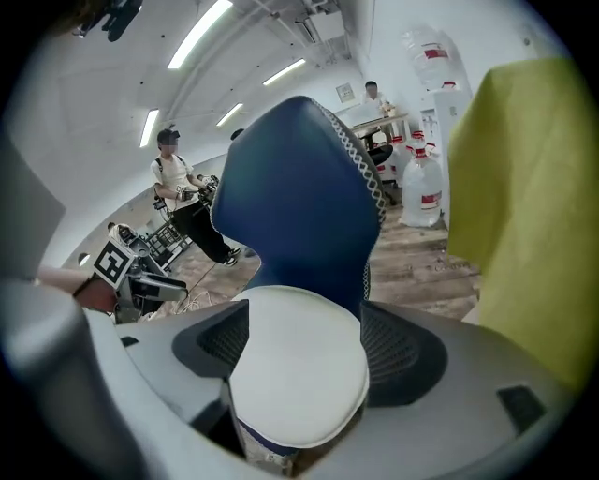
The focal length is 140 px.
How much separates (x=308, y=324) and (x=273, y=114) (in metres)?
0.413

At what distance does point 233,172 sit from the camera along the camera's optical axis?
1.060 feet

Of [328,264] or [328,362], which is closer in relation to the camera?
[328,362]

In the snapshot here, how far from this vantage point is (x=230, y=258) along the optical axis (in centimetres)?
168.4

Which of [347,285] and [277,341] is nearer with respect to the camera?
[277,341]

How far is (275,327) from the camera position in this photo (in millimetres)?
275

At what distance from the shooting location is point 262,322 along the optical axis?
0.298 m

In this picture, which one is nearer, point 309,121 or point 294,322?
point 309,121

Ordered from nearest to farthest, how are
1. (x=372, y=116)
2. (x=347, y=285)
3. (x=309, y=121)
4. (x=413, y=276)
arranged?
(x=309, y=121) < (x=347, y=285) < (x=413, y=276) < (x=372, y=116)

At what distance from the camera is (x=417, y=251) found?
0.737 meters

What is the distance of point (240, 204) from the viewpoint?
0.349m

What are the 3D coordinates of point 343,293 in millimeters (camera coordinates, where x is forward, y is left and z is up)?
(296, -93, -132)

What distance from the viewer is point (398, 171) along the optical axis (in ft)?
4.408

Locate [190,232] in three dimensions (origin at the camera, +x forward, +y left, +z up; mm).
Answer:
(1376, 1271, 24)

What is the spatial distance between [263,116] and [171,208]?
5.247 feet

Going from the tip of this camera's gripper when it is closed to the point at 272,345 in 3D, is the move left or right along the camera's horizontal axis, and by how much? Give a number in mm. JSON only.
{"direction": "left", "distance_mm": 52}

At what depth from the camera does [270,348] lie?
241 millimetres

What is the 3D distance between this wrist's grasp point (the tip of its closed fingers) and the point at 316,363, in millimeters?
190

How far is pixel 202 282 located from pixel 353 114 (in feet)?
10.224

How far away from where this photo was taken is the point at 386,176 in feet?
4.920

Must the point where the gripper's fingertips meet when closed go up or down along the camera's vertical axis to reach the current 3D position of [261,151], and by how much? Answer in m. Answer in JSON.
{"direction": "up", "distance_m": 0.218}

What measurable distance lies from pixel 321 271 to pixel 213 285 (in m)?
1.669

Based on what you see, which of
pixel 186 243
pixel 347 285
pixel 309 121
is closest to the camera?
pixel 309 121

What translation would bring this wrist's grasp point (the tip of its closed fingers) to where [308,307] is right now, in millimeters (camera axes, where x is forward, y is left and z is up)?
(181, -22, -104)

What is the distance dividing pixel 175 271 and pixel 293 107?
3.941 m

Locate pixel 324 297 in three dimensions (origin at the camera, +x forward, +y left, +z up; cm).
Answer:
(29.3, -5.0, -13.7)

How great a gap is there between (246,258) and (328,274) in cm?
154.3
